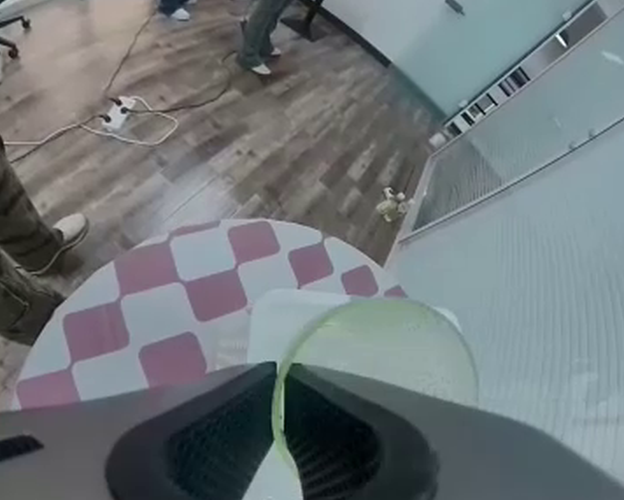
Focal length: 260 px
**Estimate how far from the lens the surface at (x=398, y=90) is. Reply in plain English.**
Maybe 2.73m.

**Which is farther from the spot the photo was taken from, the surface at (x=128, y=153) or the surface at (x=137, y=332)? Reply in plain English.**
That would be the surface at (x=128, y=153).

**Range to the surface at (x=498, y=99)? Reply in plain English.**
Depth: 2.42m.

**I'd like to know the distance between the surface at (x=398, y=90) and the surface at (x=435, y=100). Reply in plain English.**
That's roughly 0.50m.

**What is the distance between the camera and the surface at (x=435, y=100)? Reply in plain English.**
Roughly 2.82m.

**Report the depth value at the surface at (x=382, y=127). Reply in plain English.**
Close to 2.23m.

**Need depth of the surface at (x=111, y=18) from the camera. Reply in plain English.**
About 1.26m.

